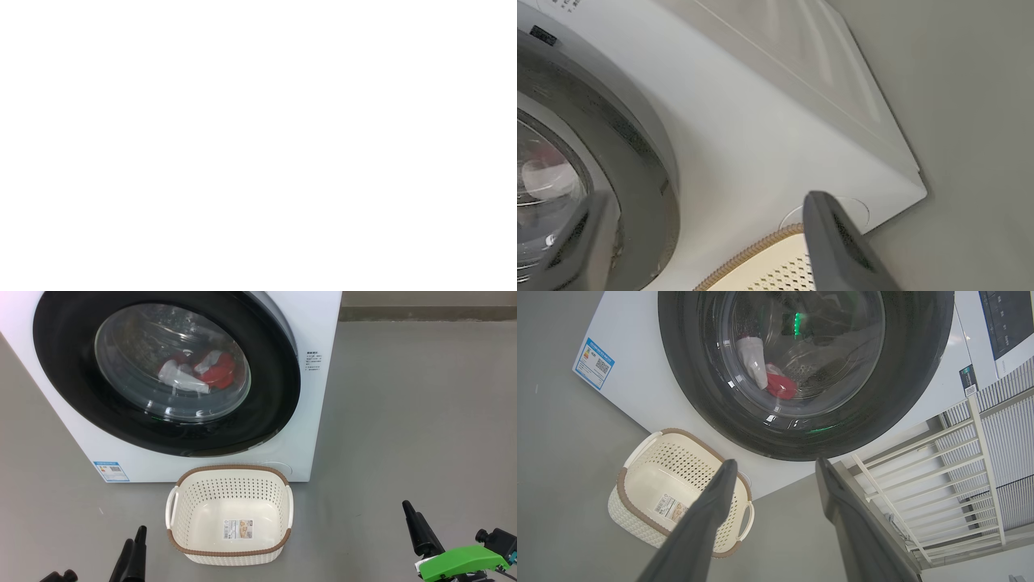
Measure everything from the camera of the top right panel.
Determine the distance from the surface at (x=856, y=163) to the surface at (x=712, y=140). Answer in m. About 0.154 m, straight-line.
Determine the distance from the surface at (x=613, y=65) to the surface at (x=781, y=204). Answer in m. About 0.255 m, straight-line.
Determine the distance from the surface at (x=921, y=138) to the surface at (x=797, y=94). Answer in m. About 0.241 m, straight-line.
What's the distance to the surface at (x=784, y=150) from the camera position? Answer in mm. Looks like 483 mm.
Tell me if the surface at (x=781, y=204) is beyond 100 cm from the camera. no
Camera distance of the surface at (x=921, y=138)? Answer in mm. The camera is 638 mm from the surface at (x=921, y=138).
